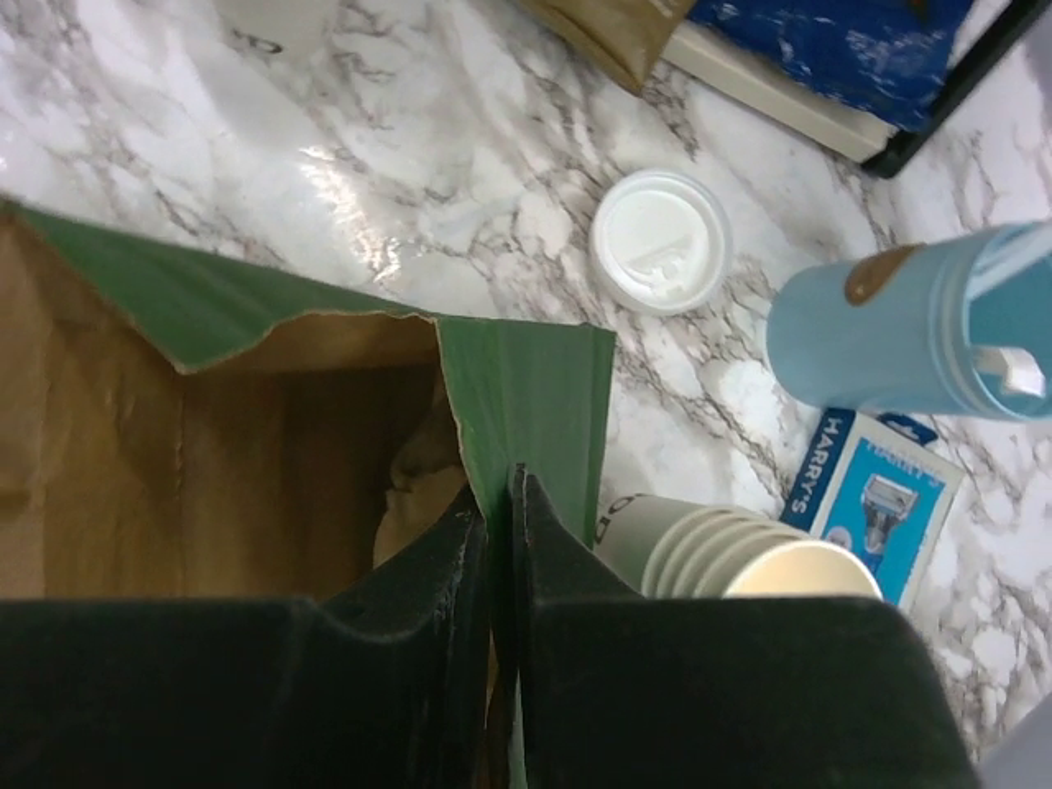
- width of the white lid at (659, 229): 9.1 cm
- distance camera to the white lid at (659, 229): 41.6 cm
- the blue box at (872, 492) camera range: 46.2 cm
